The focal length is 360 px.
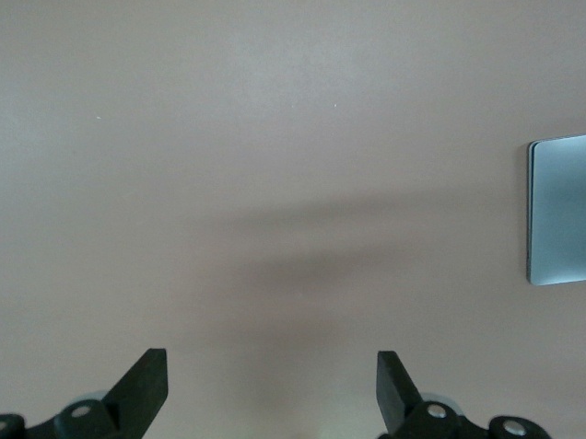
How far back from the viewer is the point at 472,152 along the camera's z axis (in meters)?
0.481

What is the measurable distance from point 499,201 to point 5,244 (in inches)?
29.19

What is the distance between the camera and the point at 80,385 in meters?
0.607

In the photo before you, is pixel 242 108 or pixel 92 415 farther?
pixel 242 108

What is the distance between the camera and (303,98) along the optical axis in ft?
1.565

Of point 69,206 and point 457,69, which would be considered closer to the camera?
point 457,69

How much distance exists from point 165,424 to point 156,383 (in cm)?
58.6

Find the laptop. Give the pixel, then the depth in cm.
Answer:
(560, 212), 48.7 cm

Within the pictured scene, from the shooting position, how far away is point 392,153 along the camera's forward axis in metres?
0.487

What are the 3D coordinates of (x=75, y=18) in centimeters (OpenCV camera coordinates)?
(-28.6, -26.4, 47.0)

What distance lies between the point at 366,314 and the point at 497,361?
0.729ft

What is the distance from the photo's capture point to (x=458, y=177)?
0.490 m

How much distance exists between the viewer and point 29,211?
0.537 m

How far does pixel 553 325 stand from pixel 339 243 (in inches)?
13.83

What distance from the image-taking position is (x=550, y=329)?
1.754 feet

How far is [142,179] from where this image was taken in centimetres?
51.5

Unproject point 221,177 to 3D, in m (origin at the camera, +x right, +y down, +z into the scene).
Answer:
(-0.101, -0.060, 0.508)
